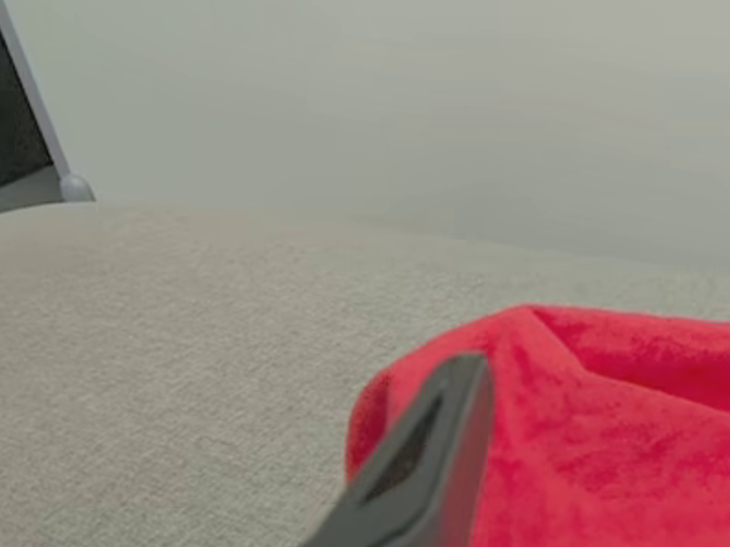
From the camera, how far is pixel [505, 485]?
The depth is 16.0 centimetres.
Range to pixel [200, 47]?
Depth: 88.6 centimetres.
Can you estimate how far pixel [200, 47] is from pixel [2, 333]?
Somewhere around 50.1 centimetres.
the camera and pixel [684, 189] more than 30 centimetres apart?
Yep.
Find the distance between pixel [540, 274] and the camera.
I'd estimate 40.2 centimetres.
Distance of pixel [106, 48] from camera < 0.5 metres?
Nope.
